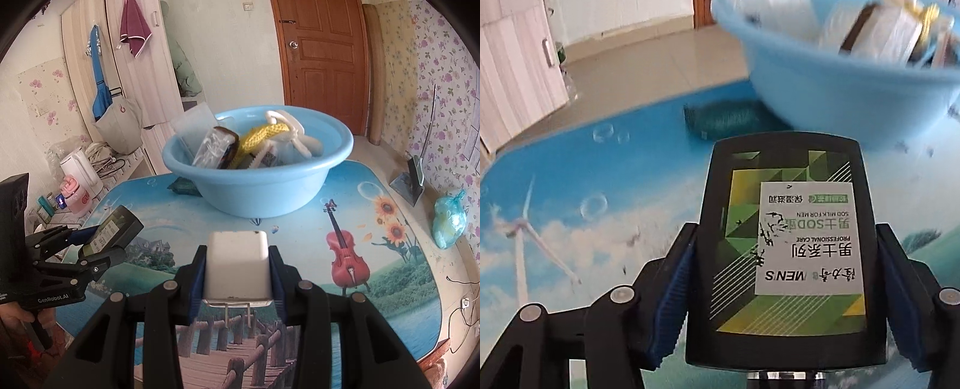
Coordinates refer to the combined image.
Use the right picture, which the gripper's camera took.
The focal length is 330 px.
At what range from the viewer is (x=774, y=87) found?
224mm

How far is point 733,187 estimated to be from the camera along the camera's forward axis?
111 millimetres

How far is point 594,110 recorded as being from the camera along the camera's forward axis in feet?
3.846

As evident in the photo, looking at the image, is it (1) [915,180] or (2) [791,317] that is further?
(1) [915,180]

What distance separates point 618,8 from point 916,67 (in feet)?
5.093

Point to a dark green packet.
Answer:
[722, 117]

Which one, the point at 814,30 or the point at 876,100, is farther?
the point at 814,30

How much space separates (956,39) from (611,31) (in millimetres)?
1560

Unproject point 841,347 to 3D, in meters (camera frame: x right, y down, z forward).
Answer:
(0.030, 0.043, 0.079)

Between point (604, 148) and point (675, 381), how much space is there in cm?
18.4

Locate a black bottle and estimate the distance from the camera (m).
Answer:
[788, 252], 0.096 m

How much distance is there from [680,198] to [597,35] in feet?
4.928

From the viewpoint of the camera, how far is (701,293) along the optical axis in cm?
9.5

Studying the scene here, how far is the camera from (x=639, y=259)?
19.5cm

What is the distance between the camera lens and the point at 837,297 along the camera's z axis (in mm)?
86

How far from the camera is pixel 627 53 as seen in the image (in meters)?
1.433

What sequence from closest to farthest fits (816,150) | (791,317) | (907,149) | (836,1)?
1. (791,317)
2. (816,150)
3. (907,149)
4. (836,1)

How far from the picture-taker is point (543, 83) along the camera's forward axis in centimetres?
90.2

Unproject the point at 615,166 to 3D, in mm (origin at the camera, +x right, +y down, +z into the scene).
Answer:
(-81, -20, 246)
